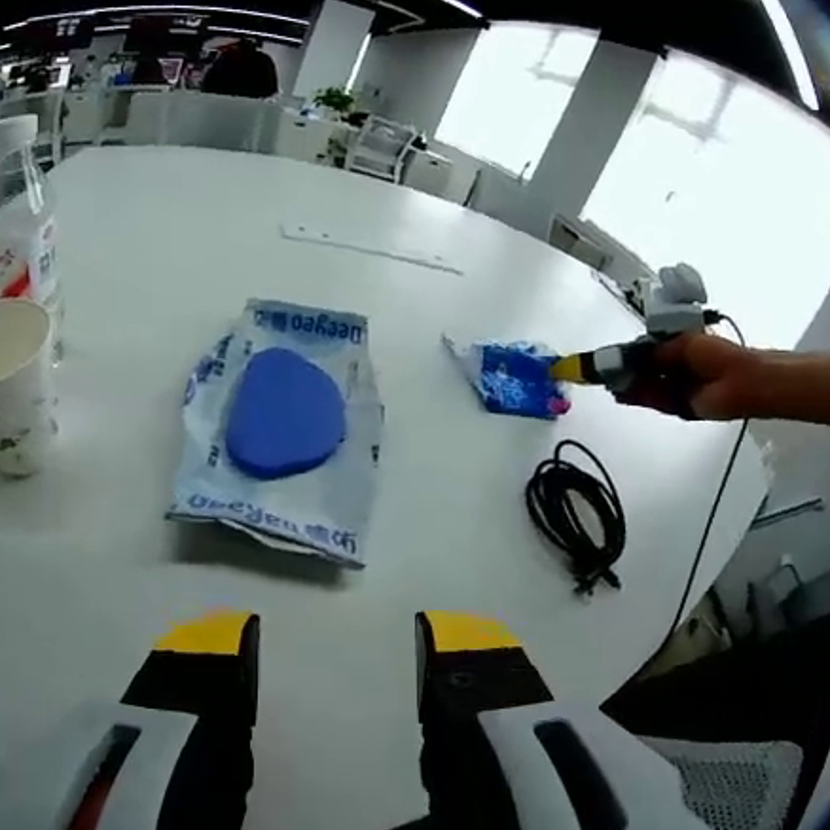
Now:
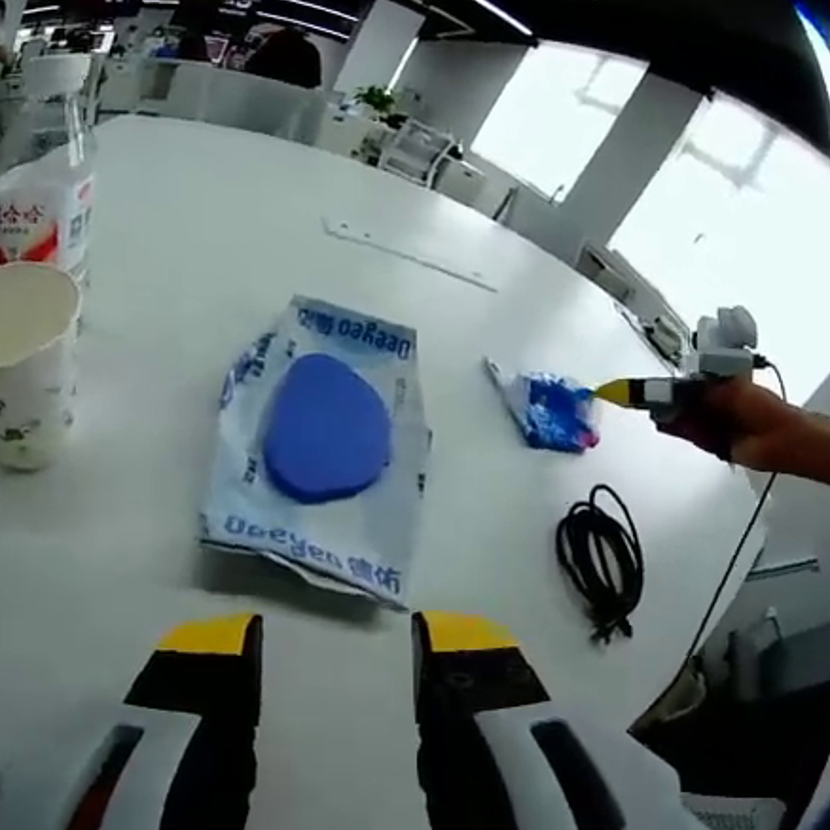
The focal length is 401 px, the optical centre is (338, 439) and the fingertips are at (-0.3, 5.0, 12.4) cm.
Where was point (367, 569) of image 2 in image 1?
[324, 533]
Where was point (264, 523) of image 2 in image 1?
[225, 498]
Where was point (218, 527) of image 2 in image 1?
[182, 503]
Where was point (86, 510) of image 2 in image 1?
[74, 506]
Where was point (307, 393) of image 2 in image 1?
[265, 384]
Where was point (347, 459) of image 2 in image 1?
[304, 439]
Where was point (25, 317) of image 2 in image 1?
[9, 342]
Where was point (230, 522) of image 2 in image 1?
[193, 498]
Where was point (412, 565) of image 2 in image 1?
[368, 528]
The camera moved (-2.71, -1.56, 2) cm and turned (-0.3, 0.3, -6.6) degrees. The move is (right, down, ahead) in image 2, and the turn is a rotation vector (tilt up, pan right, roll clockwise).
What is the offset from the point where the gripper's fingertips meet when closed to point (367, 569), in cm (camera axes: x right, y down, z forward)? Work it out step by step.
In image 1: (324, 533)
Lens distortion: small
Corrected for the turn = (324, 533) rotated by (0.3, -0.3, 6.6) degrees = (311, 528)
Disparity in x = 311 − 367 = -56 px
Pixels from centre = 311 − 338 = -27 px
Depth = (focal length × move right − pixels from centre × move ahead) ÷ disparity = (401 × (-2.71) − (-27) × 2) ÷ (-56) = (-1086.71 − (-54)) ÷ (-56) = -1032.71 ÷ (-56) = 18.4 cm
Right of the camera ≈ 1.4 cm
Down from the camera ≈ 6.1 cm
Offset = (right, down, depth) − fingertips = (1.4, 6.1, 18.4) − (-0.3, 5.0, 12.4) = (1.7, 1.1, 6.0) cm
Is that point where the fingertips would close? no
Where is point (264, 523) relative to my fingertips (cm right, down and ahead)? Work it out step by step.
In image 1: (225, 498)
Lens distortion: small
Corrected for the turn = (225, 498) rotated by (0.3, -0.3, 6.6) degrees = (217, 482)
Disparity in x = 217 − 264 = -47 px
Pixels from centre = 217 − 338 = -121 px
Depth = (focal length × move right − pixels from centre × move ahead) ÷ disparity = (401 × (-2.71) − (-121) × 2) ÷ (-47) = (-1086.71 − (-242)) ÷ (-47) = -844.71 ÷ (-47) = 18.0 cm
Right of the camera ≈ -3.4 cm
Down from the camera ≈ 3.9 cm
Offset = (right, down, depth) − fingertips = (-3.4, 3.9, 18.0) − (-0.3, 5.0, 12.4) = (-3.1, -1.1, 5.6) cm
Is that point where the fingertips would close? no
